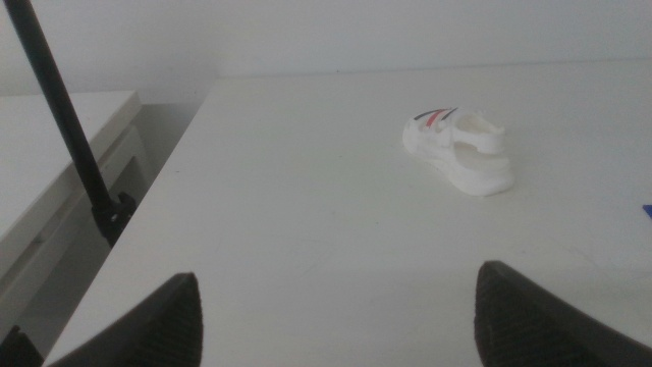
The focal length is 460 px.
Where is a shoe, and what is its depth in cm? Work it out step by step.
Location: (458, 152)
Edge pixels: (420, 114), (514, 183)
Size in pixels = sqrt((514 - 420)^2 + (183 - 114)^2) = 117 px
True size: about 10.4 cm
Distance = focal length * true size / size in pixels = 460 * 10.4 / 117 = 40.9 cm
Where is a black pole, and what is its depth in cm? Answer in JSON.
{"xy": [66, 122], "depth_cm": 43.6}
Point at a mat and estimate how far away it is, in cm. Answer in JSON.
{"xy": [647, 210], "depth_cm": 35.3}
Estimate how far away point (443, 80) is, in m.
0.593
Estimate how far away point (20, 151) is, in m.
0.498
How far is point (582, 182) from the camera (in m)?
0.390
